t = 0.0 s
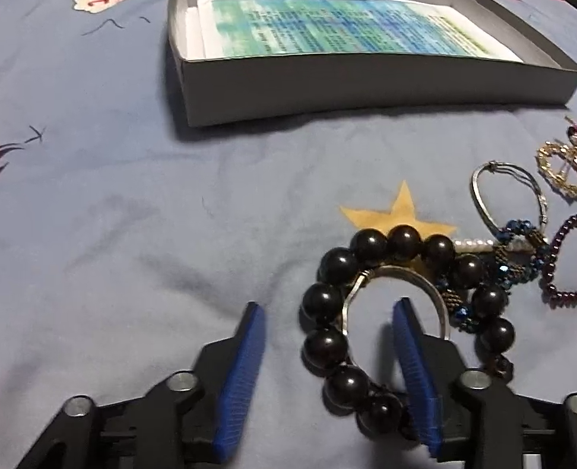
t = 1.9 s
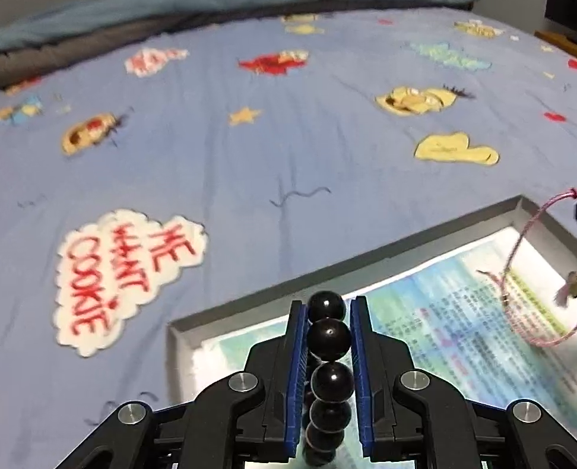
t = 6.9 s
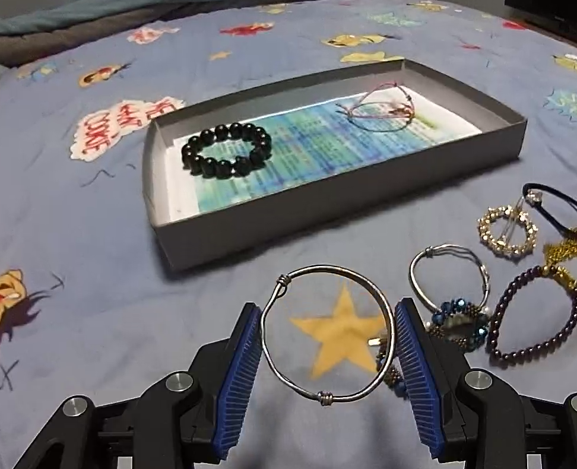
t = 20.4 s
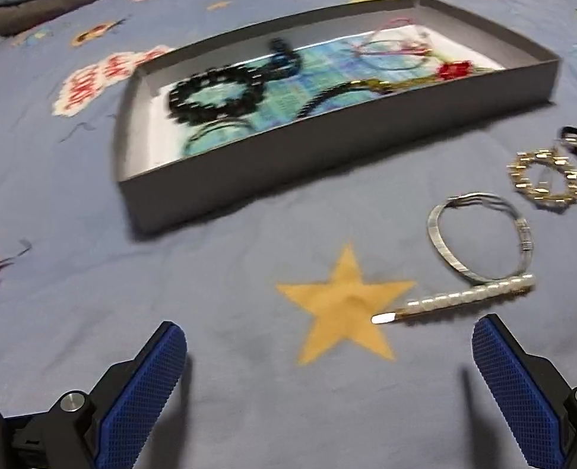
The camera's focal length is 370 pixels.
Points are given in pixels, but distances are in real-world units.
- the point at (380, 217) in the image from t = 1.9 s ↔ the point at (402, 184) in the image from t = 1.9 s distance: 52 millimetres
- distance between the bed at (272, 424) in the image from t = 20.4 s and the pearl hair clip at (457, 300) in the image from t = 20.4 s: 83 millimetres
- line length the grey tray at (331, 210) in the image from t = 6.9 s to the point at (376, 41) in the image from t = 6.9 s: 501 millimetres
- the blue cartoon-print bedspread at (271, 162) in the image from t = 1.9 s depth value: 388 millimetres
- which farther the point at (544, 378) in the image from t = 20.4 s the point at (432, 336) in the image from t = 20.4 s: The point at (432, 336) in the image from t = 20.4 s
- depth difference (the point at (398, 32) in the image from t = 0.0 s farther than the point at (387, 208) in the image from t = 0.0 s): 109 millimetres
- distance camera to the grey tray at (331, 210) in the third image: 226 millimetres
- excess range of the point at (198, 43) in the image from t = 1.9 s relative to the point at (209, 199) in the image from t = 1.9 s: 403 millimetres
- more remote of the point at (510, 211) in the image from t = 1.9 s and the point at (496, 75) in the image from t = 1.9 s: The point at (496, 75) in the image from t = 1.9 s
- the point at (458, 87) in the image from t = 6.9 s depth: 317 millimetres
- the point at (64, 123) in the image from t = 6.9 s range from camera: 435 millimetres
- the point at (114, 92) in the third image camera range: 502 millimetres
